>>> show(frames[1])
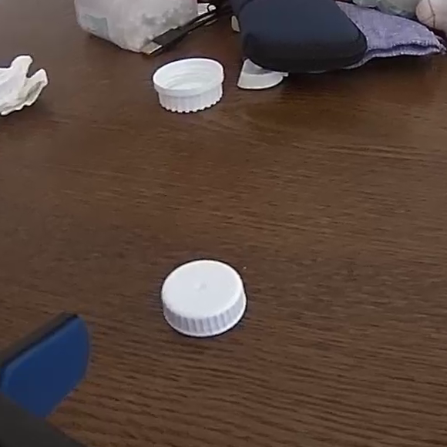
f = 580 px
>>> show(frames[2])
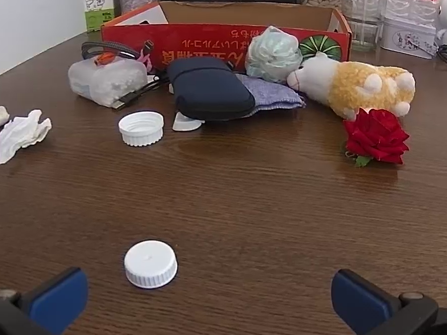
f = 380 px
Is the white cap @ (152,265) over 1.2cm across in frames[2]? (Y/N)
Y
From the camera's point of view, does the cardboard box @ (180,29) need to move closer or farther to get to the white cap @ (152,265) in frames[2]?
closer
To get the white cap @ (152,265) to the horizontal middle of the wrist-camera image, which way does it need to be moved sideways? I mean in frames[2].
right
